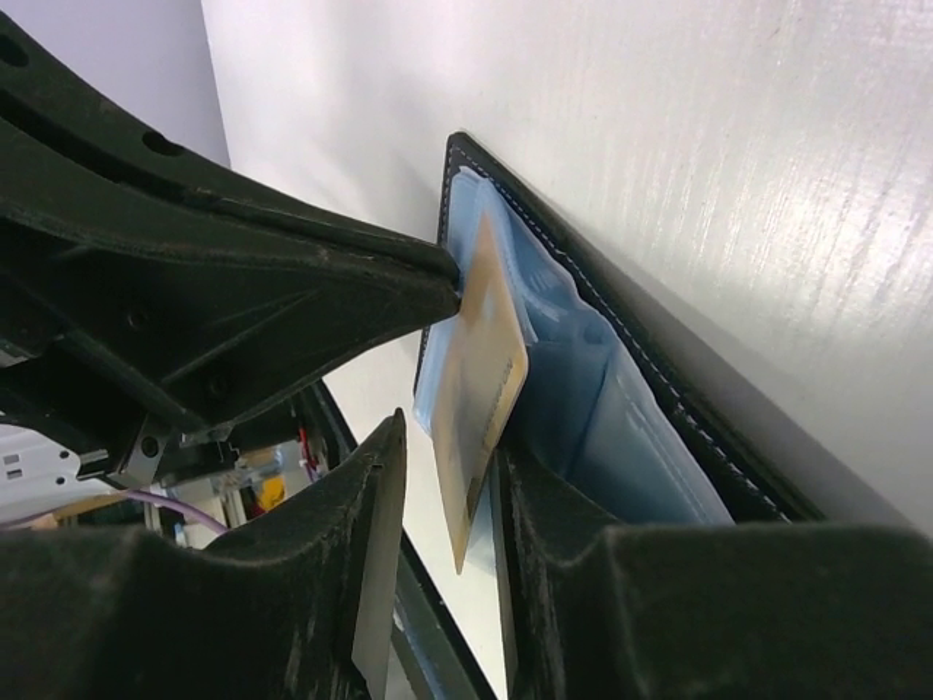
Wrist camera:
sideways offset the card holder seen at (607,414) vs gripper right 3.1 cm
How far apart sideways are the gripper tips and the tan-gold credit card, and in what direction? right 0.9 cm
